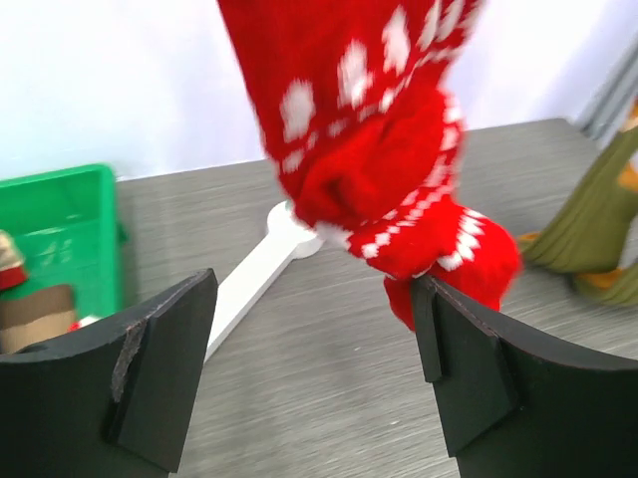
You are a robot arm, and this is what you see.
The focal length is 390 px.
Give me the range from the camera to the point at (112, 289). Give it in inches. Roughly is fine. about 11 in
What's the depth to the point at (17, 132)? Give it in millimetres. about 382 mm
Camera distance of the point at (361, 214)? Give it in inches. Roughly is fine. about 5 in
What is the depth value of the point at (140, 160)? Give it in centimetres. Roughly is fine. about 44 cm
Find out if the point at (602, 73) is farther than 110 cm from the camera no
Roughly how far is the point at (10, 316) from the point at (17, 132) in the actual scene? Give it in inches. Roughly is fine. about 7 in
